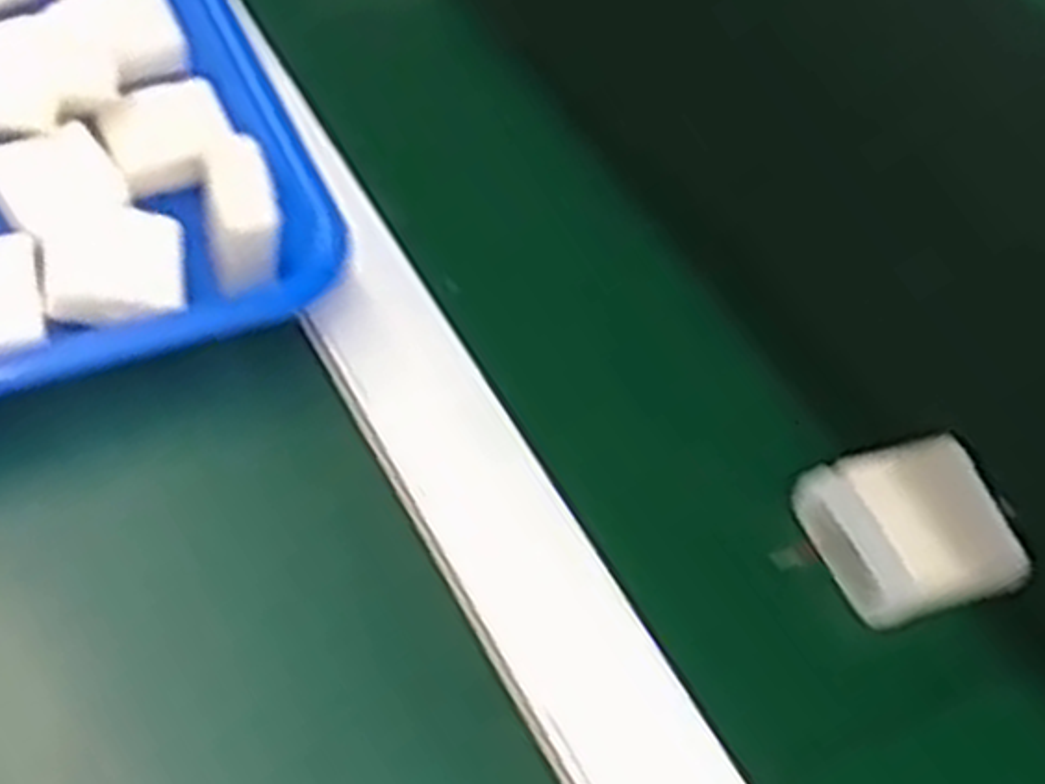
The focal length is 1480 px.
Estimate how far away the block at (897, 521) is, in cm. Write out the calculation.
Edges: (816, 558), (998, 503)
True size: about 5.3 cm
Size in the image = sqrt((998 - 816)^2 + (558 - 503)^2) = 190 px
Distance = focal length * true size / size in the image = 1480 * 5.3 / 190 = 41.3 cm
